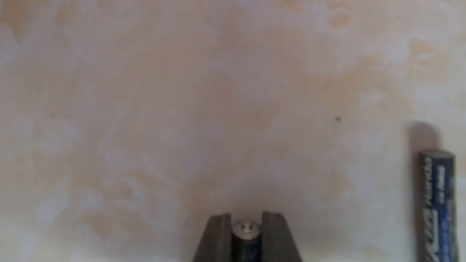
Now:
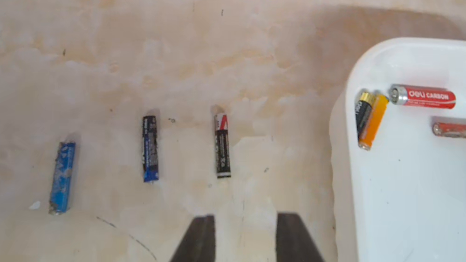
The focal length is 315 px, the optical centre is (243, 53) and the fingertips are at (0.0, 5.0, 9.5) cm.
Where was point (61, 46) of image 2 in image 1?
out of view
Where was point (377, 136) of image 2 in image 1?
out of view
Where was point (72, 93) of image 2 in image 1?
[252, 72]
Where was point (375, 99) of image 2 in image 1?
out of view
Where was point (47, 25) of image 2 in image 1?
out of view
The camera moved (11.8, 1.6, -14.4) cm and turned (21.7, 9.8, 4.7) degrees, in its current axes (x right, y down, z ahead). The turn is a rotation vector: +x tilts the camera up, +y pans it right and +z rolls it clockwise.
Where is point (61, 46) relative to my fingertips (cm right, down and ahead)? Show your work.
Same point in image 1: out of view, so can't triangulate
Depth ≈ 25.3 cm
Right of the camera = (x - centre x) * depth / focal length = (61 - 243) * 25.3 / 315 = -14.6 cm
Down from the camera = (y - centre y) * depth / focal length = (46 - 53) * 25.3 / 315 = -0.6 cm
Offset = (right, down, depth) - fingertips = (-14.6, -0.6, 25.3) - (0.0, 5.0, 9.5) = (-14.6, -5.6, 15.8) cm
Is that point where the fingertips would close? no
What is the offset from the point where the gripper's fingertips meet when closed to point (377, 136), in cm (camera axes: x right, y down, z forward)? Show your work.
Same point in image 1: out of view, so can't triangulate
Depth ≈ 24.7 cm
Right of the camera ≈ 10.5 cm
Down from the camera ≈ 6.1 cm
Offset = (right, down, depth) - fingertips = (10.5, 6.1, 24.7) - (0.0, 5.0, 9.5) = (10.5, 1.1, 15.2) cm
Is that point where the fingertips would close? no
